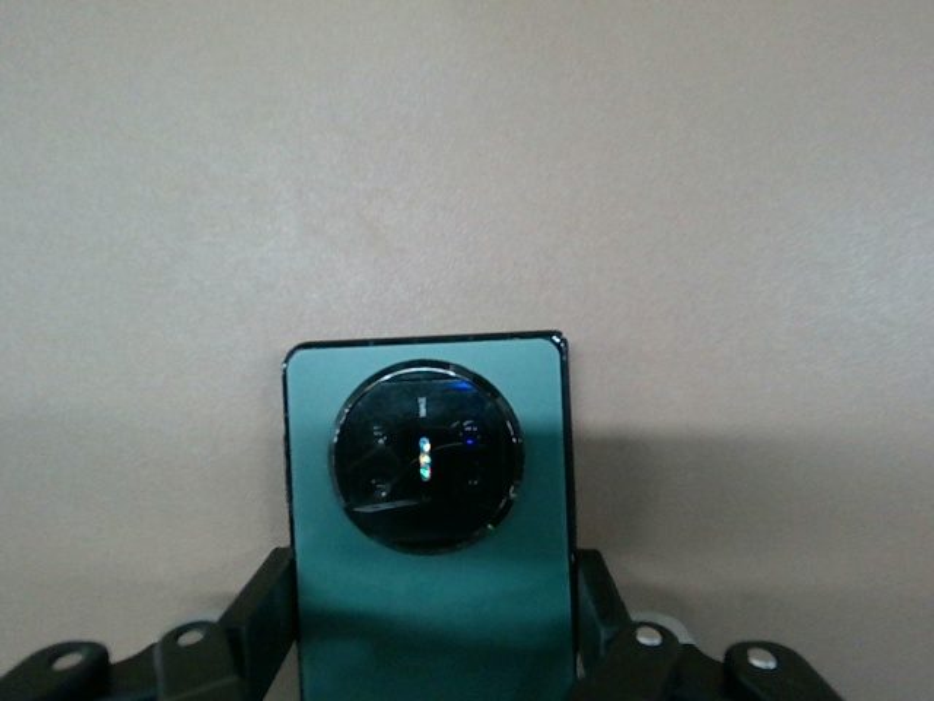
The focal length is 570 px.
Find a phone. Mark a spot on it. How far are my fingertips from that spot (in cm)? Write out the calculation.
Where the fingertips would meet: pixel (436, 570), depth ≈ 16.4 cm
Phone: pixel (429, 475), depth ≈ 12.8 cm
Forward = object depth - fingertip depth = 12.8 - 16.4 = -3.6 cm
Right of the fingertips ≈ 0.1 cm
Down from the fingertips ≈ -3.6 cm
Distance = sqrt(forward^2 + right^2 + down^2) = sqrt((-3.6)^2 + 0.1^2 + (-3.6)^2) = 5.1 cm
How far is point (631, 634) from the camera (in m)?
0.11
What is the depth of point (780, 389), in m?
0.15
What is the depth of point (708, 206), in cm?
15.1
